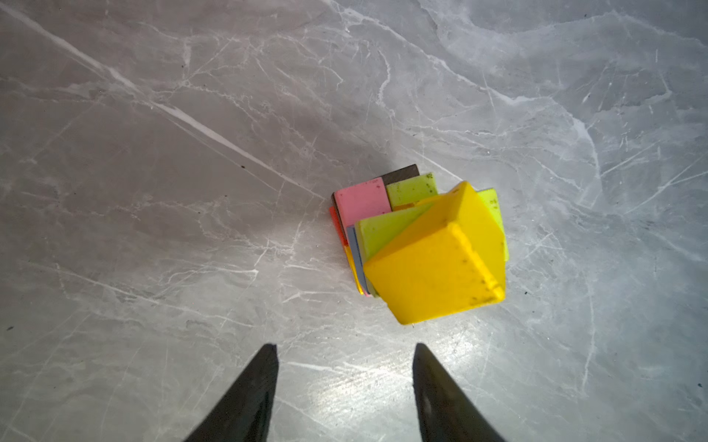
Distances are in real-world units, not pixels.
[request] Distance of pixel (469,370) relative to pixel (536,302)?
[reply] approx. 7.8 centimeters
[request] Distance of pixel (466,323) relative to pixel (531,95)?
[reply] approx. 18.7 centimeters
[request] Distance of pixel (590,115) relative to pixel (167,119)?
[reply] approx. 34.4 centimeters
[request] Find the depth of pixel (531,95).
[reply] approx. 21.1 centimeters
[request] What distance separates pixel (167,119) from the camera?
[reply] approx. 17.5 centimeters
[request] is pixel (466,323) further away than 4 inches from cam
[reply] yes
